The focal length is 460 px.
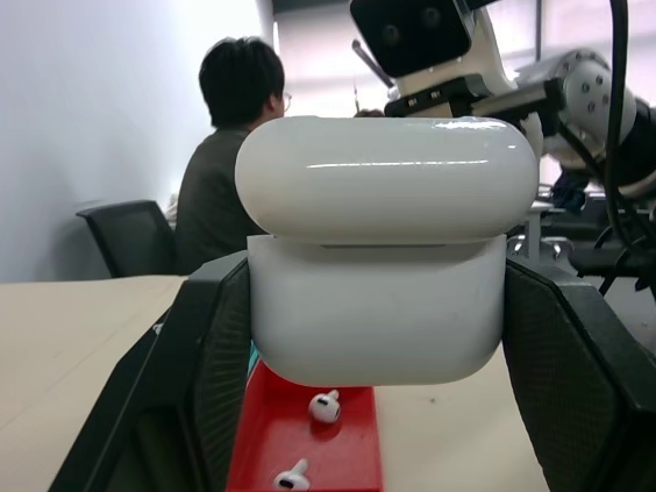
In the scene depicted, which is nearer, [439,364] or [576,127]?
[439,364]

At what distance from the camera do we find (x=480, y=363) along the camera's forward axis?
90 millimetres

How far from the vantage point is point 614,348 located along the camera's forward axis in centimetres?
6.2

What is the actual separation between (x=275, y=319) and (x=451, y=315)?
0.034 m

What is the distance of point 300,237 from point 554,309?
44mm

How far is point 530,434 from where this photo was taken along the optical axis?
7.9 cm

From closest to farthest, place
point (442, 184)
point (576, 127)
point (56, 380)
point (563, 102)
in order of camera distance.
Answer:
point (442, 184) → point (563, 102) → point (576, 127) → point (56, 380)

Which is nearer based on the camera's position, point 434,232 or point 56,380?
point 434,232

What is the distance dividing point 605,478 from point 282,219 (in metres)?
0.062

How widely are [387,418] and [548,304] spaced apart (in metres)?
0.290

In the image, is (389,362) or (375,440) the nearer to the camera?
(389,362)

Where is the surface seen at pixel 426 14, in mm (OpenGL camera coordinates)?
(38, 91, -176)

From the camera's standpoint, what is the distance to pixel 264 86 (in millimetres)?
1141

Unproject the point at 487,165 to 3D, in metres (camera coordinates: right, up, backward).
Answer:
(0.027, 0.014, -0.077)

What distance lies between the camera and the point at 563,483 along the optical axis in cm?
6.8

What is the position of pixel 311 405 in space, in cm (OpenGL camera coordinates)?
(-1.2, -11.0, -31.8)

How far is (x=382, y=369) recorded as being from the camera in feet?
0.292

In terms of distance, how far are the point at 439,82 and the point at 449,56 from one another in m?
0.014

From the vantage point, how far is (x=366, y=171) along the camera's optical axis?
77 millimetres

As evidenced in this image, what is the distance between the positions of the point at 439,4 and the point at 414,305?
13.8 centimetres

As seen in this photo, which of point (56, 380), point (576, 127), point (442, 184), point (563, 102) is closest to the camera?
point (442, 184)

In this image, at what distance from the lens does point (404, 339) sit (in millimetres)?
87

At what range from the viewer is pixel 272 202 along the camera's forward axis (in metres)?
0.079
